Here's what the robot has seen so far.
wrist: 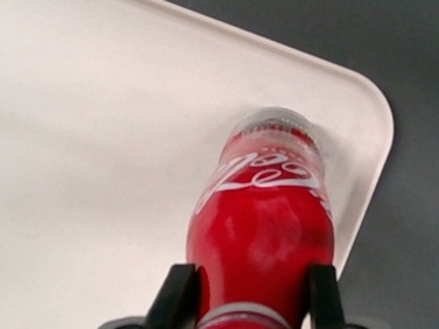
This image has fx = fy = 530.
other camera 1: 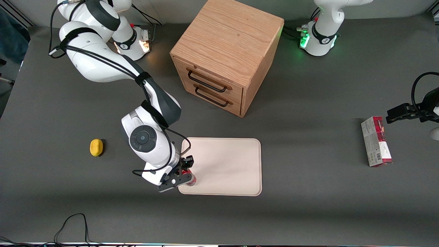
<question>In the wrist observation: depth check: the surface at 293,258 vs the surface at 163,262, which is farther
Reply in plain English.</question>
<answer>The more distant is the surface at 163,262.</answer>
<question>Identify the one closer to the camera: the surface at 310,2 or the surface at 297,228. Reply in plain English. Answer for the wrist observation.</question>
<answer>The surface at 297,228 is nearer the lens.</answer>
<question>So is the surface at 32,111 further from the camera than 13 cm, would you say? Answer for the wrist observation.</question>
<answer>Yes.</answer>
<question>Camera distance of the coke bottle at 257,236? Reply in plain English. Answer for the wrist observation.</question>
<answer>14.5 cm or so.</answer>
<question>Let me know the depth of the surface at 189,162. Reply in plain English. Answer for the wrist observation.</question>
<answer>That's 32.3 cm.</answer>
